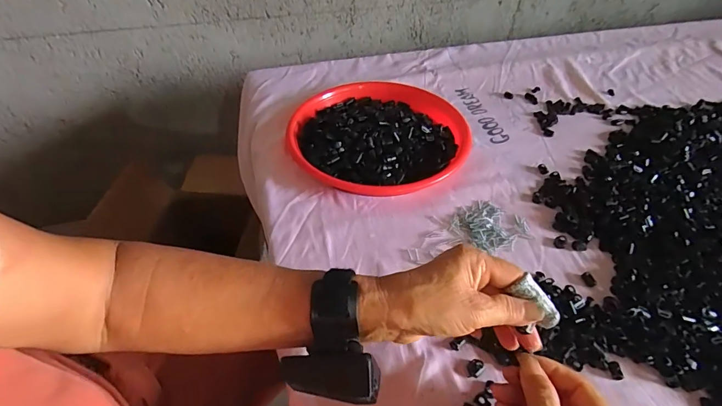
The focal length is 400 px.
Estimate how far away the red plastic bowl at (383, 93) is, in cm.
58.6
